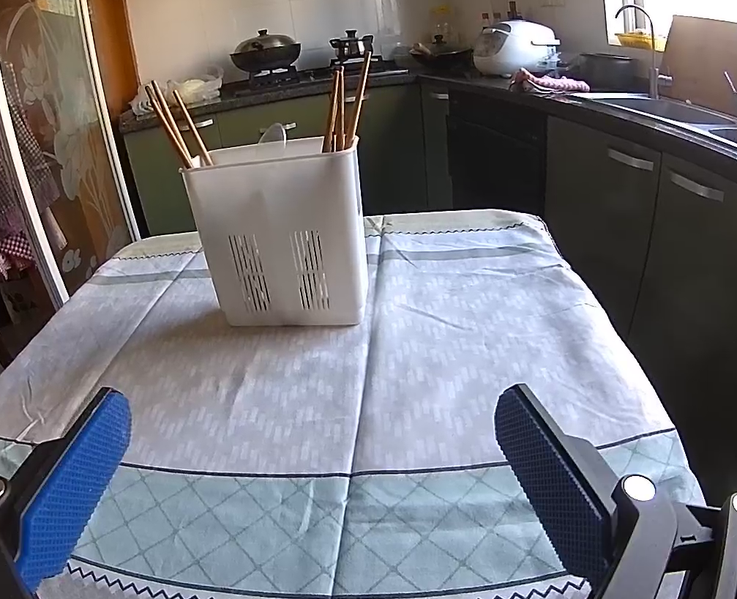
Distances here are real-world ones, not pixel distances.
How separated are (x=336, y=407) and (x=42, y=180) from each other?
105.7 cm

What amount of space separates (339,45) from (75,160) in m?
1.277

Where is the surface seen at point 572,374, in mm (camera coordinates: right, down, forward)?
(160, 59, 324)

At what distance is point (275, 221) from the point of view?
34.8 cm

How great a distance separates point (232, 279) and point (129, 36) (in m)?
2.143

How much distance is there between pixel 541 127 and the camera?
1.067m

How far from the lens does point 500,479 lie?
255 millimetres

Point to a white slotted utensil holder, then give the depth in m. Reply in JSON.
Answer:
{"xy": [285, 230], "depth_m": 0.352}

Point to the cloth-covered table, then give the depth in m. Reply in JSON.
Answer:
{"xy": [421, 373], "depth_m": 0.343}

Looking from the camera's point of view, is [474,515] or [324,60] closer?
[474,515]

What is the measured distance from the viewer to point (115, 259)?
22.68 inches

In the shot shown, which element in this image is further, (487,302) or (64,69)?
(64,69)

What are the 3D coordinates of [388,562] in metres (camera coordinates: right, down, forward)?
(0.015, 0.142, 0.215)

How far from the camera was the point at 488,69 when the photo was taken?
1456 millimetres

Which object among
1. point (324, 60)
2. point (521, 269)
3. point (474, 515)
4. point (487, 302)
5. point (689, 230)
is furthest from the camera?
point (324, 60)

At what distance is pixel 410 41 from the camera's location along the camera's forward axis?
2.135 metres

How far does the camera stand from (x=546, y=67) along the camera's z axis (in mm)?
1405

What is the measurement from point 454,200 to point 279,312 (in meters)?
1.464

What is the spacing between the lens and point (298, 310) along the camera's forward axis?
39.7 centimetres
